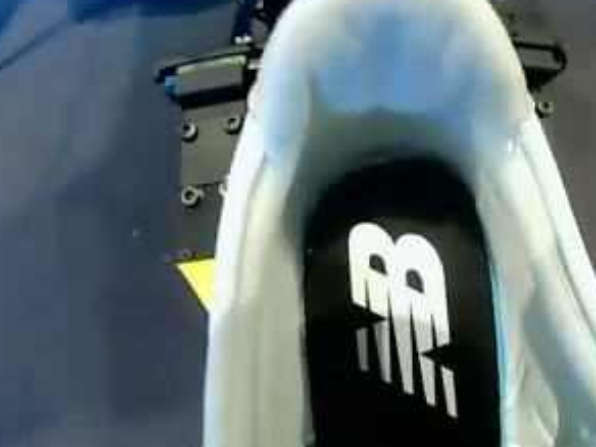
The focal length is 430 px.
### what's the gap in depth from the white shoe at (x=254, y=339) to the surface at (x=566, y=150)
Don't use digits.
Eight centimetres

### depth of the surface at (x=452, y=35)
Don't use digits.
Seven centimetres

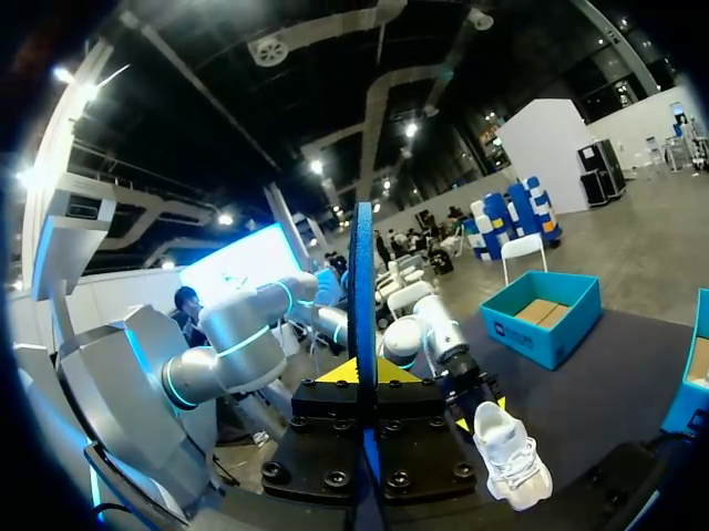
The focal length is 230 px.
### what's the gap in depth from the surface at (x=536, y=378) to the surface at (x=450, y=233)
Don't use digits.
Five hundred seventy-two centimetres

### depth of the surface at (x=213, y=106)
Don't use digits.
Two hundred fifty-five centimetres

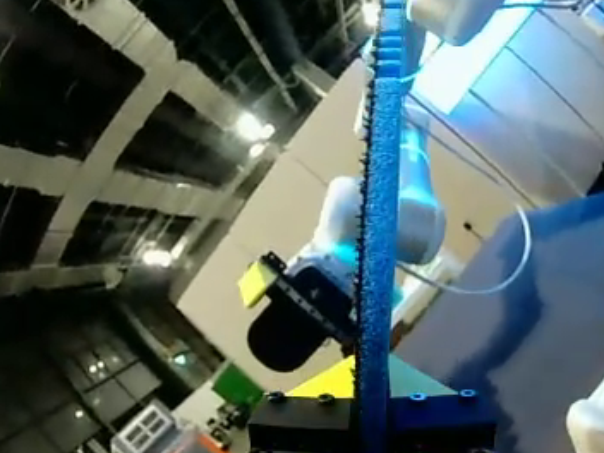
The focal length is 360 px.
### what's the gap in depth from the insole at (x=380, y=230) to the surface at (x=249, y=184)
Don't use digits.
Seven hundred forty centimetres

### depth of the surface at (x=186, y=174)
Don't use digits.
Six hundred seventy centimetres

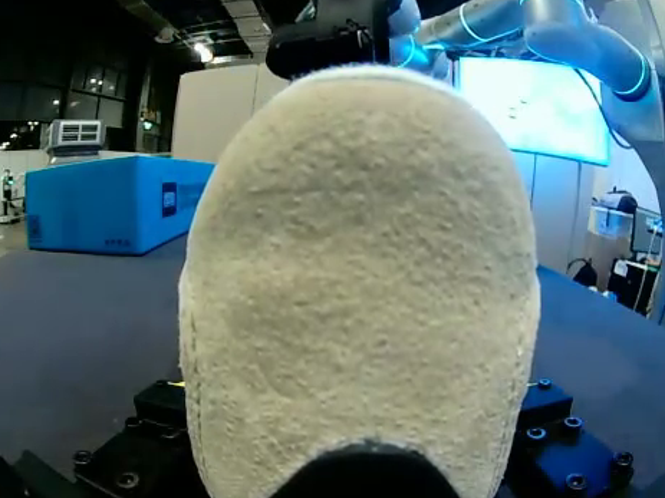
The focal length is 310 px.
### what's the gap in depth from the shoe at (x=358, y=274) to the surface at (x=145, y=174)
Don't use digits.
Thirty-two centimetres

### depth of the surface at (x=201, y=72)
Don't use digits.
Two hundred twenty-eight centimetres

